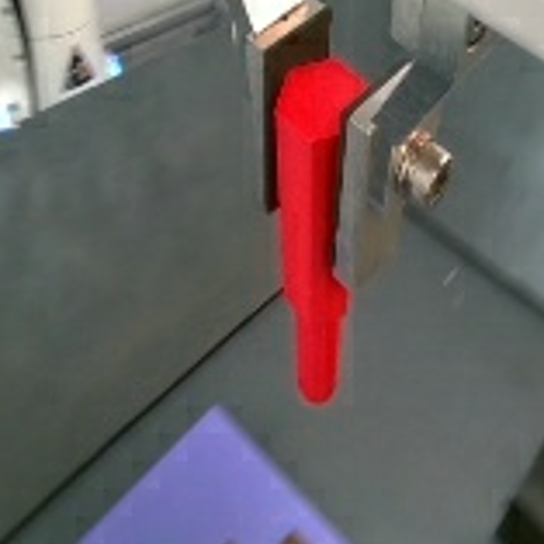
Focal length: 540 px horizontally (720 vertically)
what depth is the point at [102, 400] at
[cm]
45.9 centimetres
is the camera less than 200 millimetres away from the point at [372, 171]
yep
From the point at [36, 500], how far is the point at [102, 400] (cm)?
7.7 centimetres
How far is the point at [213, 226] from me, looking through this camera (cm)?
53.8 centimetres
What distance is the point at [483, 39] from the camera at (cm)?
9.7 centimetres
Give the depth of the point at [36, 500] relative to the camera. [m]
0.420 metres
